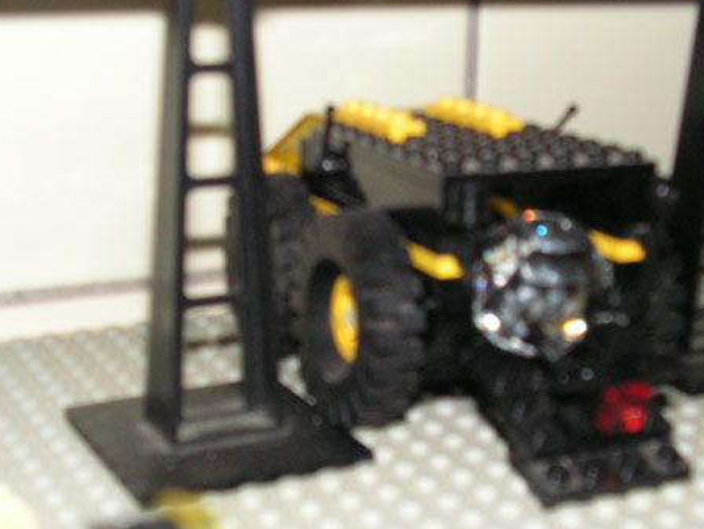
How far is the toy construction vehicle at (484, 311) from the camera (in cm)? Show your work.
Endpoints: (272, 300), (677, 300)
Physical span ≈ 9.2 cm
Span in pixels = 677 - 272 = 405 px
Focal length ≈ 1270 px
Distance from the camera = focal length · physical span / span in pixels = 1270 · 9.2 / 405 = 28.8 cm
